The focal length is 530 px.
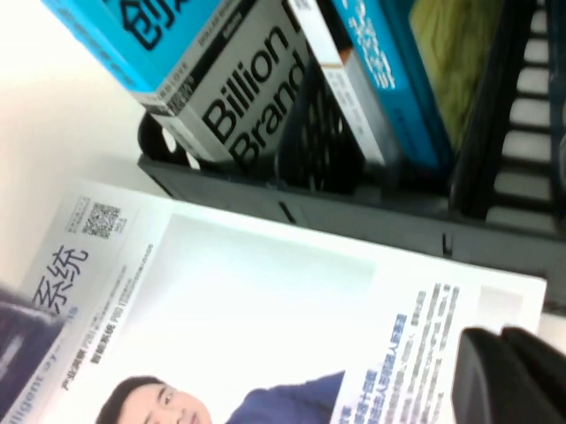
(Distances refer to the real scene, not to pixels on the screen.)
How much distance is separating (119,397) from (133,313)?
46mm

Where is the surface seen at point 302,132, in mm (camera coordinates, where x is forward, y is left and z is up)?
(274, -10, 47)

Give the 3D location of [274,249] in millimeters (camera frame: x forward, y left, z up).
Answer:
(295, 4, -14)

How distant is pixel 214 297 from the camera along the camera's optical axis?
29.5 cm

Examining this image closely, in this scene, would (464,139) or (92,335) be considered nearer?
(464,139)

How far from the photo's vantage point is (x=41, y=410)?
29.9 centimetres

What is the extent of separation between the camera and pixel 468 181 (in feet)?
0.816

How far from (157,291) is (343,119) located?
144 millimetres

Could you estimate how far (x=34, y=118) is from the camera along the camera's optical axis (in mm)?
447

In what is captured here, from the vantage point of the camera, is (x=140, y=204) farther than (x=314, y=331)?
Yes

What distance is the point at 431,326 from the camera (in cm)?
25.5

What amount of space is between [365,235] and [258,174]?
0.271 ft

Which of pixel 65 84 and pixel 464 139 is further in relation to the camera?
pixel 65 84

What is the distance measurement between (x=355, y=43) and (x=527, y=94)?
0.508 feet

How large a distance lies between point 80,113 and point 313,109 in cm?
23.8

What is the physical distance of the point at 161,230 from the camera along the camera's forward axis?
32.3cm

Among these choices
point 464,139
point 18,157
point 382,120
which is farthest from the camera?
point 18,157

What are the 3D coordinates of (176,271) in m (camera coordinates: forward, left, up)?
(0.309, 0.060, -0.028)

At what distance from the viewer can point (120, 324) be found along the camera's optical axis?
306 mm

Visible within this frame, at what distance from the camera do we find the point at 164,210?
0.327 metres

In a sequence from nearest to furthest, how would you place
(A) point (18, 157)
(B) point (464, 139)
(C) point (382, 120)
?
(B) point (464, 139) < (C) point (382, 120) < (A) point (18, 157)

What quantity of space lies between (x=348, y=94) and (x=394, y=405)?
5.88 inches

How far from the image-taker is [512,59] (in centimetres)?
33.5
